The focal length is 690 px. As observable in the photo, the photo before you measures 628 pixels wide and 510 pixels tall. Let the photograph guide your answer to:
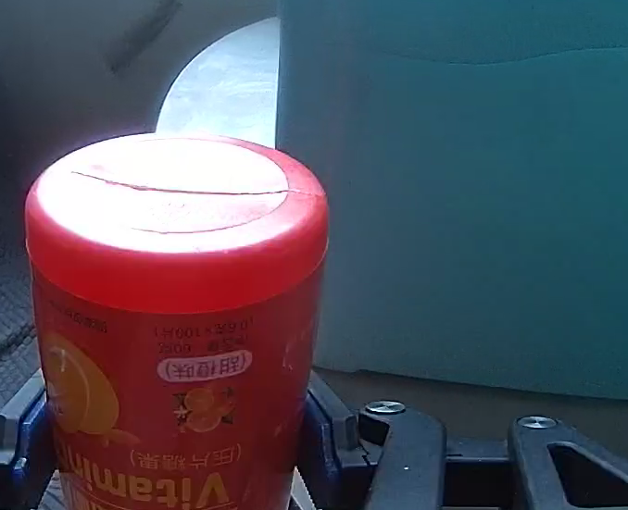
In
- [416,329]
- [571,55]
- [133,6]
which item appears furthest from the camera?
[133,6]

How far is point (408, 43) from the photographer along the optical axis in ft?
0.587

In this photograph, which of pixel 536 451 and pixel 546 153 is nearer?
pixel 536 451

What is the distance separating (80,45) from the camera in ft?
2.922

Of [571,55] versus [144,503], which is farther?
[571,55]

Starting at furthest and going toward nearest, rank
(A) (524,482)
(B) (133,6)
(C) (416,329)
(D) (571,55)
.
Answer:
(B) (133,6) > (C) (416,329) > (D) (571,55) > (A) (524,482)

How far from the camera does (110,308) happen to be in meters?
0.088

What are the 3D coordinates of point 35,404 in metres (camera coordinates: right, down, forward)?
(-0.046, 0.026, 0.110)

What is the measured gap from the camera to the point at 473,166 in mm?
201

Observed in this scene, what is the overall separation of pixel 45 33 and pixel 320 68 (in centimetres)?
82.5

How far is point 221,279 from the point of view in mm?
88

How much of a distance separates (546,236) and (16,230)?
29.11 inches

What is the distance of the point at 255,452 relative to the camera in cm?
10.5

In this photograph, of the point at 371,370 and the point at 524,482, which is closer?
the point at 524,482

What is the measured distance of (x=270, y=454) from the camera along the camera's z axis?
108 millimetres

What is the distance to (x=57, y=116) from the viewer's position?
3.097ft

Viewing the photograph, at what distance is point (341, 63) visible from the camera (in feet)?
0.606

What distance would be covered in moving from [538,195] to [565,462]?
124 millimetres

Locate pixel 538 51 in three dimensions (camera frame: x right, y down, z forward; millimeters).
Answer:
(62, -53, 176)

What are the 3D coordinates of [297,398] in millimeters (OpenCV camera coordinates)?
(-2, 23, 110)

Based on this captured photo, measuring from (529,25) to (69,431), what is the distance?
0.147 metres

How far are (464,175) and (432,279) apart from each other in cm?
4.0

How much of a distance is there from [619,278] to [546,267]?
0.029 meters
